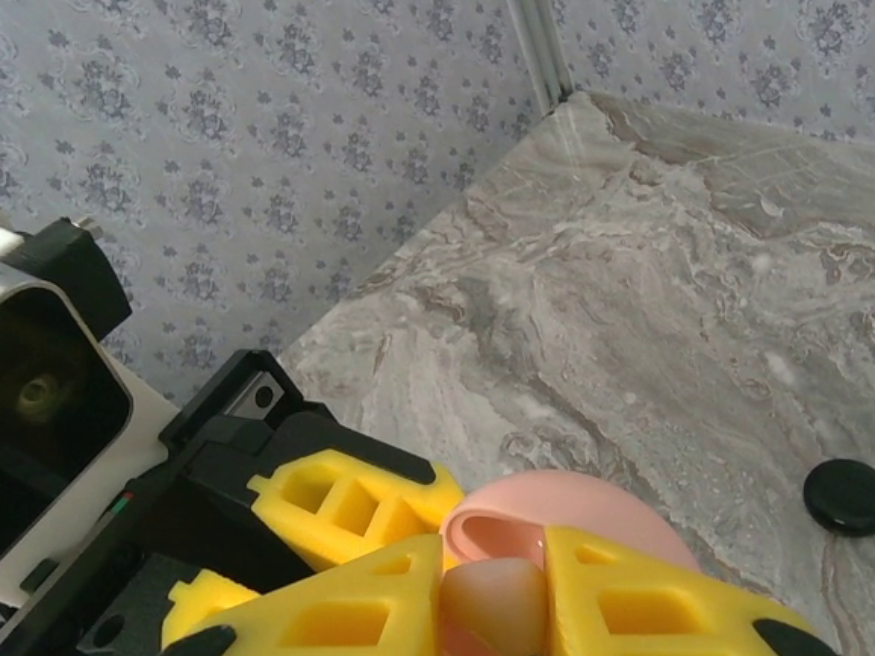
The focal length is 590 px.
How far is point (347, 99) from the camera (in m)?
0.667
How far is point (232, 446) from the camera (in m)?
0.134
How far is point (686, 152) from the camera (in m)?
0.640
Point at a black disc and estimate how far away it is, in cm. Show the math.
Pixel: (850, 497)
Opposite edges: (850, 459), (850, 535)
Size in the image = 535 - 459 = 76 px
Real size ≈ 4.7 cm
Distance = focal length * real size / size in the image = 590 * 4.7 / 76 = 36.5 cm
